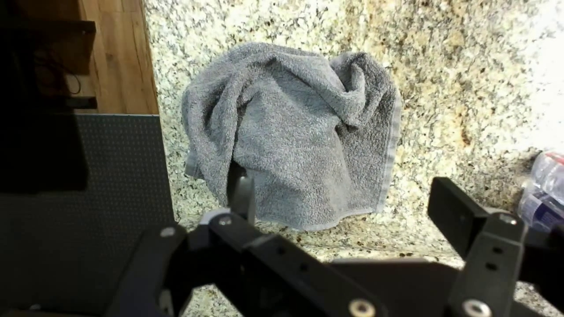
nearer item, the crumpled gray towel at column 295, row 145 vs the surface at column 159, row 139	the crumpled gray towel at column 295, row 145
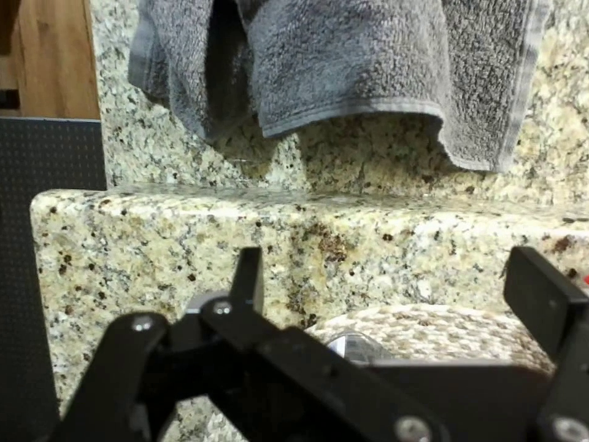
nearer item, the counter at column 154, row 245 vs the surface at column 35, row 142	the counter at column 154, row 245
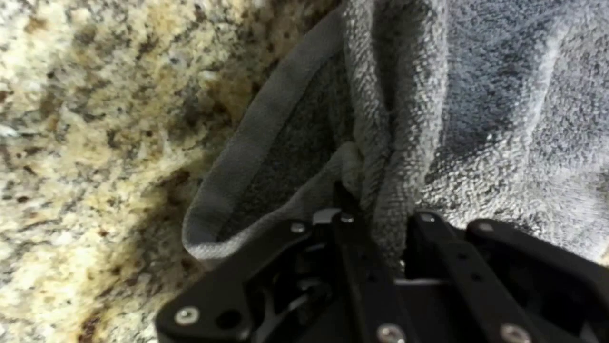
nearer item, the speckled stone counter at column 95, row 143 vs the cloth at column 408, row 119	the cloth
